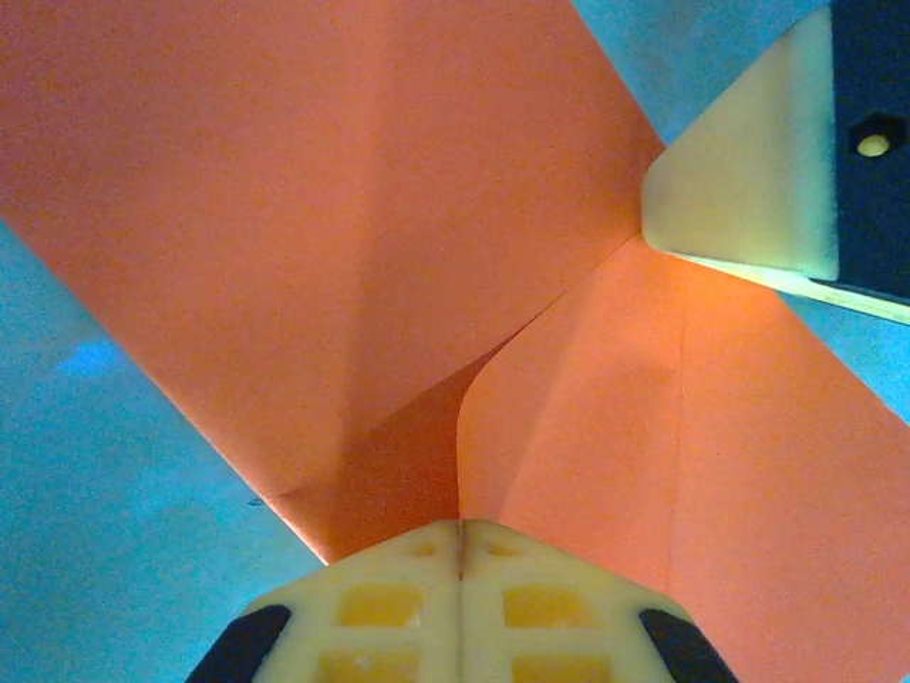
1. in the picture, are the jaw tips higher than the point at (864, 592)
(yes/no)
yes
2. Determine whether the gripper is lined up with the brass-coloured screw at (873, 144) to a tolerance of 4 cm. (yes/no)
no
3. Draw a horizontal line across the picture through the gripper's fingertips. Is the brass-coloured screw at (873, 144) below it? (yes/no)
no
